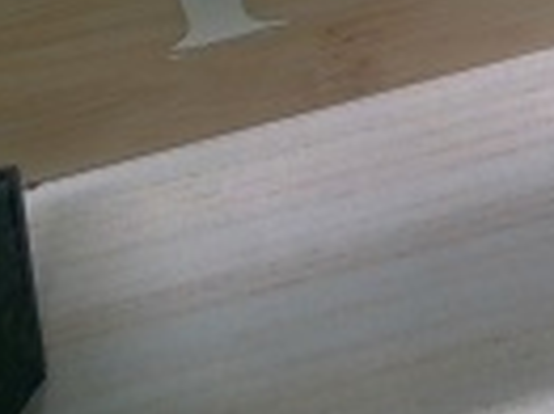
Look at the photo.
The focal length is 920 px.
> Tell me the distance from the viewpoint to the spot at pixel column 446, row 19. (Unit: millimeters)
105 mm.
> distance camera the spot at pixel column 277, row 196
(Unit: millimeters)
113 mm.
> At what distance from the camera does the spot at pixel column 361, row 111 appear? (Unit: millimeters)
117 mm.
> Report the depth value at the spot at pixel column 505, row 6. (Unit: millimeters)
105 mm.
